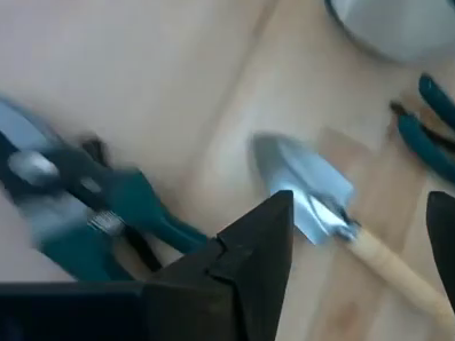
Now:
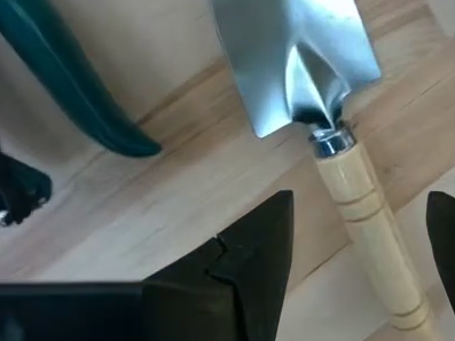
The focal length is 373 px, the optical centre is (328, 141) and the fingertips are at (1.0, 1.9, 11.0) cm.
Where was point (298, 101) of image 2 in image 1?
[327, 222]
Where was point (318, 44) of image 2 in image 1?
[321, 189]
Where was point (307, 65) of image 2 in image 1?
[321, 202]
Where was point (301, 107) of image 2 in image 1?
[330, 225]
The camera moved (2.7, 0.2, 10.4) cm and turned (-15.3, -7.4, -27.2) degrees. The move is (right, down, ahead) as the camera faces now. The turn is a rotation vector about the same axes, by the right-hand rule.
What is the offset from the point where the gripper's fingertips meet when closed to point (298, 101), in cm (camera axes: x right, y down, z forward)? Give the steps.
In image 1: (327, 222)
Lens distortion: small
Without the rotation = (327, 222) rotated by (15.3, 7.4, 27.2) degrees = (360, 127)
Parallax in x = 360 - 298 = 62 px
Pixels from centre = 360 - 328 = 32 px
Depth = (focal length * move right - pixels from centre * move ahead) / parallax = (373 * 2.7 - 32 * 10.4) / 62 = (1007.1 - 332.8) / 62 = 674.3 / 62 = 10.9 cm
Right of the camera = (x - centre x) * depth / focal length = (298 - 328) * 10.9 / 373 = -0.9 cm
Down from the camera = (y - centre y) * depth / focal length = (101 - 141) * 10.9 / 373 = -1.2 cm
Offset = (right, down, depth) - fingertips = (-0.9, -1.2, 10.9) - (1.0, 1.9, 11.0) = (-1.9, -3.1, -0.1) cm
Between the fingers? no
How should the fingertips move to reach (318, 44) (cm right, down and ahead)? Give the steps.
In image 1: (321, 189)
Lens distortion: small
Without the rotation = (321, 189) rotated by (15.3, 7.4, 27.2) degrees = (370, 95)
Parallax in x = 370 - 318 = 52 px
Pixels from centre = 370 - 328 = 42 px
Depth = (focal length * move right - pixels from centre * move ahead) / parallax = (373 * 2.7 - 42 * 10.4) / 52 = (1007.1 - 436.8) / 52 = 570.3 / 52 = 11.0 cm
Right of the camera = (x - centre x) * depth / focal length = (318 - 328) * 11.0 / 373 = -0.3 cm
Down from the camera = (y - centre y) * depth / focal length = (44 - 141) * 11.0 / 373 = -2.9 cm
Offset = (right, down, depth) - fingertips = (-0.3, -2.9, 11.0) - (1.0, 1.9, 11.0) = (-1.3, -4.8, 0.0) cm
Between the fingers? no
